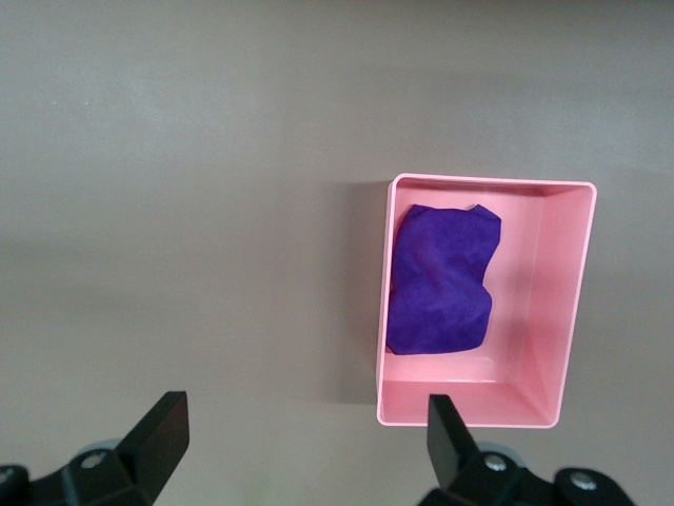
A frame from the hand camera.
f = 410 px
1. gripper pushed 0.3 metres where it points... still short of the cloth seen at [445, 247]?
yes
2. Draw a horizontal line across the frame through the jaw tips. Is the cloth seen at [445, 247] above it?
yes
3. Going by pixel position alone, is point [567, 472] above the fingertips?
no
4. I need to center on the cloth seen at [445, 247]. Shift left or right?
right
